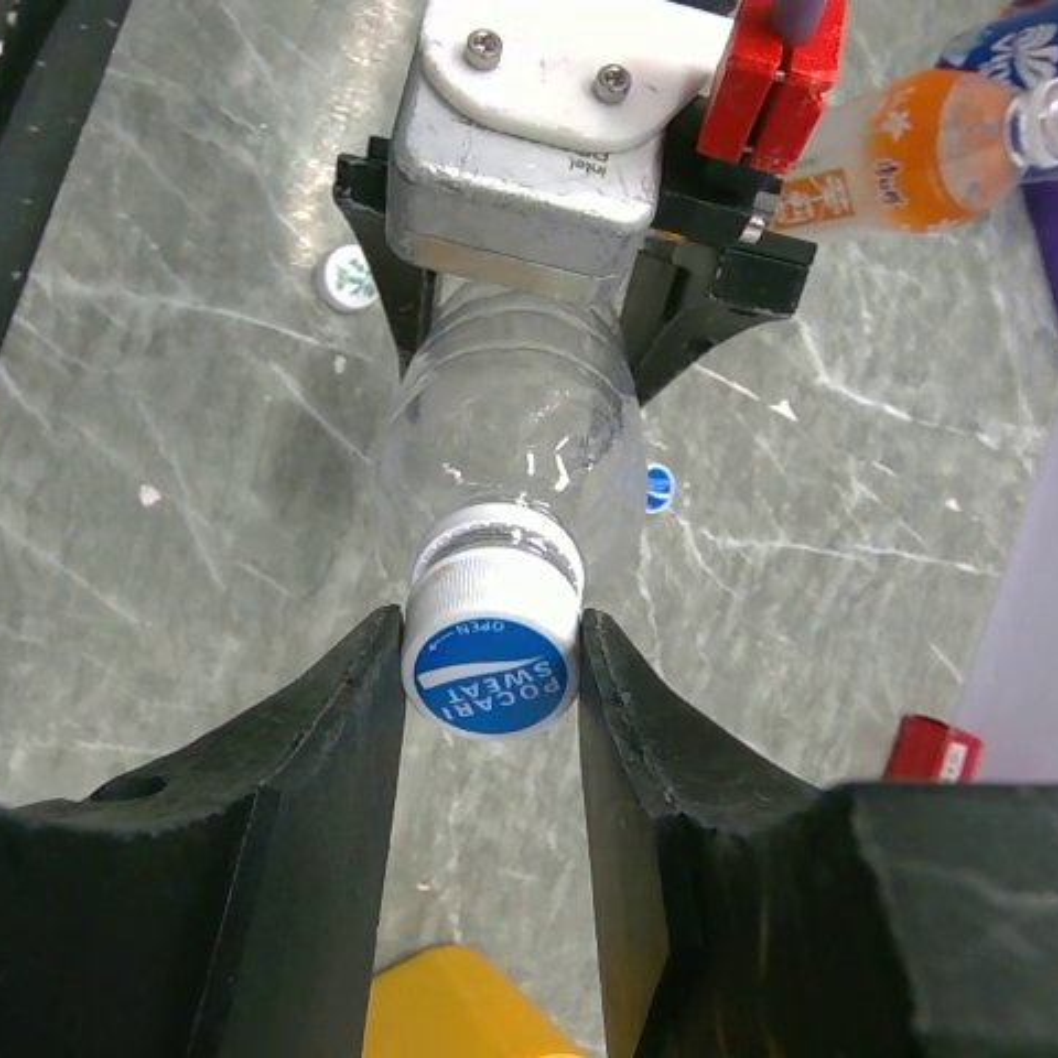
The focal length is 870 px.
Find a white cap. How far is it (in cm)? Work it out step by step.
Position in the image: (340, 274)
Edges: (333, 251), (354, 311)
Apparent size = sqrt((354 - 333)^2 + (311 - 251)^2) = 64 px
Physical size ≈ 2.9 cm
Distance = focal length * physical size / apparent size = 870 * 2.9 / 64 = 39.4 cm
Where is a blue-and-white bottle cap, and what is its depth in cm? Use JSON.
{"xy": [490, 657], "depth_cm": 13.5}
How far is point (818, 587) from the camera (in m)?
0.605
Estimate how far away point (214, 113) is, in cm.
37.5
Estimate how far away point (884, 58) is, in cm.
55.8
